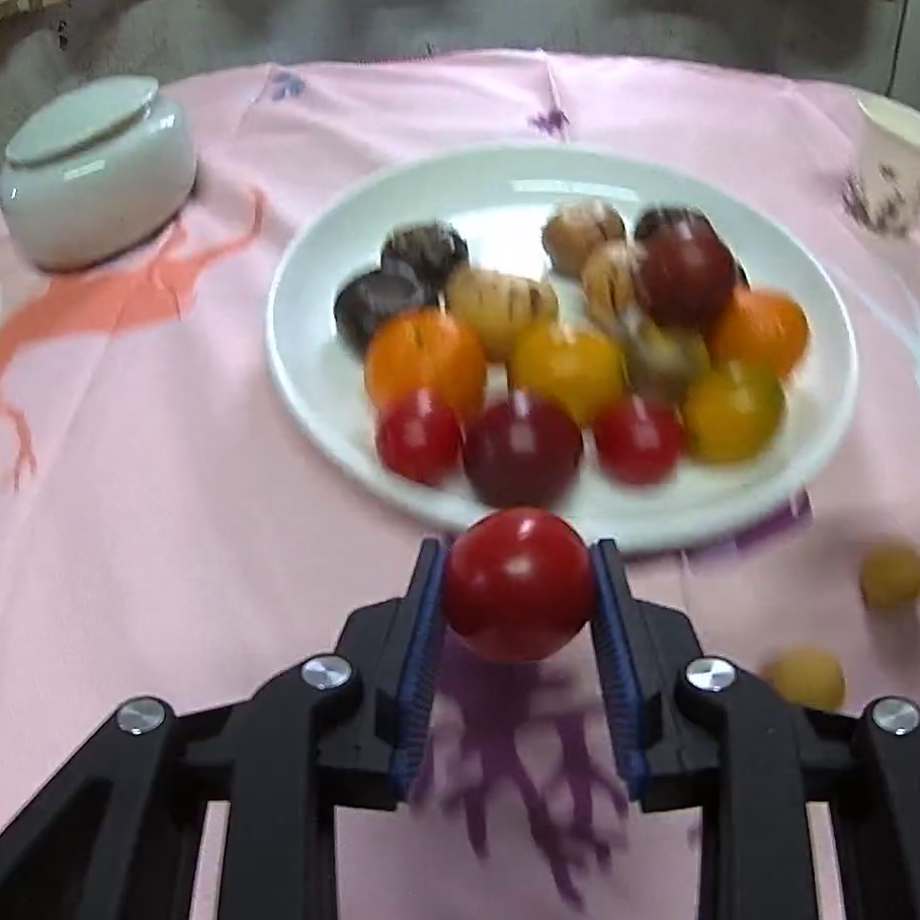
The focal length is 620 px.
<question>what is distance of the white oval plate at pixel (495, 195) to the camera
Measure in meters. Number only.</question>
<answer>0.332</answer>
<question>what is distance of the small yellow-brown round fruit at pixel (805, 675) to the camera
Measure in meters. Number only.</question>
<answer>0.159</answer>
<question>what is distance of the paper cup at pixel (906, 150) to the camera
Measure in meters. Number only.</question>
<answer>0.296</answer>
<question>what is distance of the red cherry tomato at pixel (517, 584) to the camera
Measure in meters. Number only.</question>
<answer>0.101</answer>
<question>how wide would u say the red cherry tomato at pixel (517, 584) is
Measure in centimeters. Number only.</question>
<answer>2.6</answer>
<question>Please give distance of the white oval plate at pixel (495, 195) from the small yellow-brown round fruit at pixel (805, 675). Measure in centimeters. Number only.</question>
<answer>27.8</answer>
